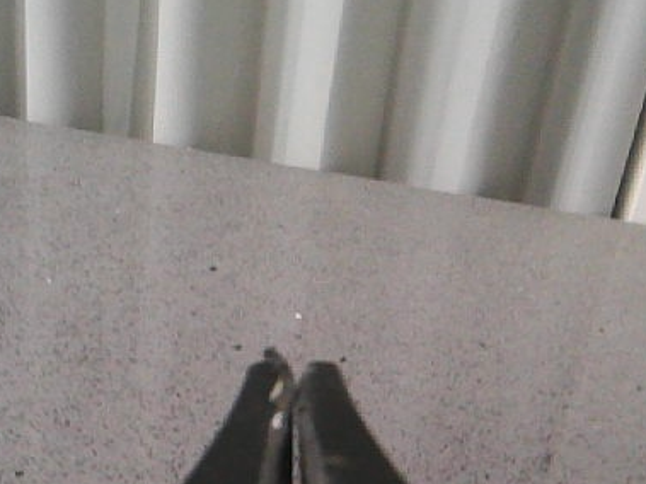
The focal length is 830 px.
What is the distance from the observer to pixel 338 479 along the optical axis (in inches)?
3.30

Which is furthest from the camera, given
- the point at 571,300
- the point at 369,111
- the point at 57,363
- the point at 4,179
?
the point at 369,111

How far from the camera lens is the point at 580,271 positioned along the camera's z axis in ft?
2.03

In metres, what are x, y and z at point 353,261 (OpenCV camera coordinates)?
(0.021, 0.014, 0.587)

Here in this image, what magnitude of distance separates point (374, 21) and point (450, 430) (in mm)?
379

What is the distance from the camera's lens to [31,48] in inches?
28.98

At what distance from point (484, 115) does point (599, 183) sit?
11.4cm

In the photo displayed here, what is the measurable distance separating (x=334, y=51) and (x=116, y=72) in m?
0.20

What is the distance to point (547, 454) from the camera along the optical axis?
1.412ft

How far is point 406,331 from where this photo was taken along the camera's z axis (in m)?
0.52

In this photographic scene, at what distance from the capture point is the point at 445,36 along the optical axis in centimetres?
69.4

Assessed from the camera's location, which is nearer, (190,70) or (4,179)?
(4,179)

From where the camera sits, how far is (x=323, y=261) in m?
0.58

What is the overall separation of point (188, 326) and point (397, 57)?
0.34 metres

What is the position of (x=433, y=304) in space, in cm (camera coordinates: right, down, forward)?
(7.2, 4.0, 55.0)

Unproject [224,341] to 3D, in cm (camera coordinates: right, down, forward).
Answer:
(-5.6, 5.7, 47.8)

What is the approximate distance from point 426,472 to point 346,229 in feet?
0.85

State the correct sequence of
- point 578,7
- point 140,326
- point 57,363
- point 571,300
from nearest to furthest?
point 57,363 < point 140,326 < point 571,300 < point 578,7

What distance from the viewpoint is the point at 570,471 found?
0.42 meters

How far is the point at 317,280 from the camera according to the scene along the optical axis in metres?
0.56

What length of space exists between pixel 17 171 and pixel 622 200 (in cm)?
50.7

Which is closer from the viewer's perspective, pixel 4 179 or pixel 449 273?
pixel 449 273

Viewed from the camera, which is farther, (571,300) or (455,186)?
(455,186)
